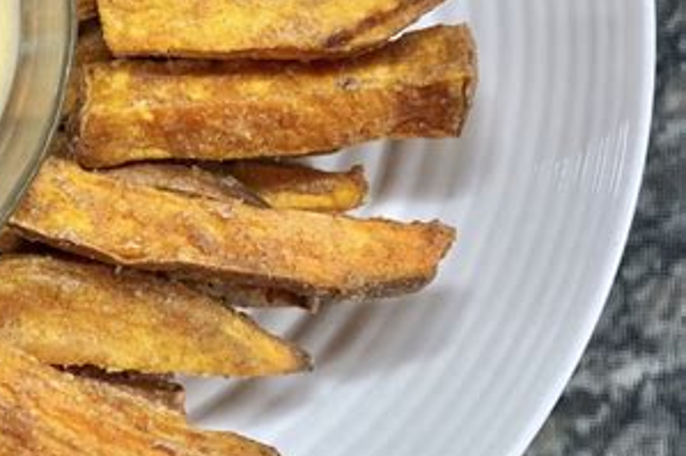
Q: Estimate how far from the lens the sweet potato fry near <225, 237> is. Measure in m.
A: Around 0.452 metres
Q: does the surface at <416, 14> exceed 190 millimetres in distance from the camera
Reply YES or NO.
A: YES
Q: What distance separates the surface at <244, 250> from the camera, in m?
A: Around 0.452 metres
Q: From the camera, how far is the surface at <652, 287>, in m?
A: Around 0.538 metres
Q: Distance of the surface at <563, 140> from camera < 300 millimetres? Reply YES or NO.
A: NO
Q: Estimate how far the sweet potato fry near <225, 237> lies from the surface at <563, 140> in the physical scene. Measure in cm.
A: Around 8.3 centimetres
